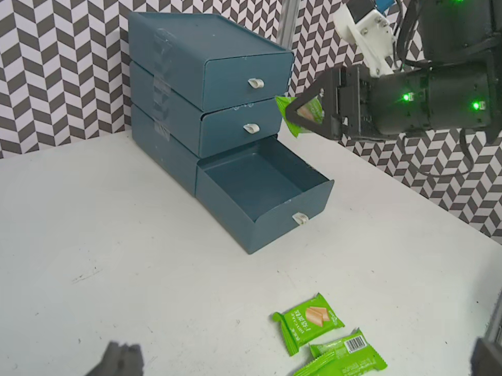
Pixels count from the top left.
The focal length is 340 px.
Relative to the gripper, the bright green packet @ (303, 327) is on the right.
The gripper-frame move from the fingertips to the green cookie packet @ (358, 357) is 8.3 cm right, 30.0 cm down and 20.3 cm forward.
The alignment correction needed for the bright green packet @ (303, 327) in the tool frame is 1.9 cm right and 28.0 cm down.
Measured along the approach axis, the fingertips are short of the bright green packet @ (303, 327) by 22.6 cm.
